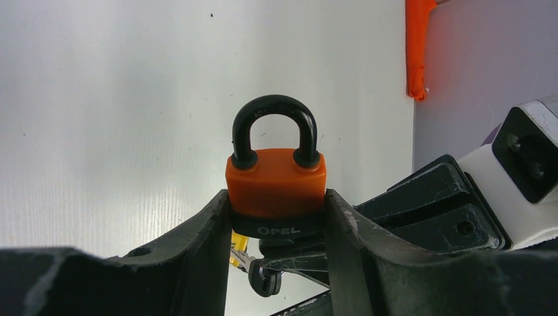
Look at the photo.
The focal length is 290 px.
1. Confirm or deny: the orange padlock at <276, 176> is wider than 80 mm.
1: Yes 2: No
2: No
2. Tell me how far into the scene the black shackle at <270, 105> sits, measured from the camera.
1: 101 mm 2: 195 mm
1: 101 mm
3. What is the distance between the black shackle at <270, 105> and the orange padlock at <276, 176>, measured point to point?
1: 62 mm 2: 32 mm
2: 32 mm
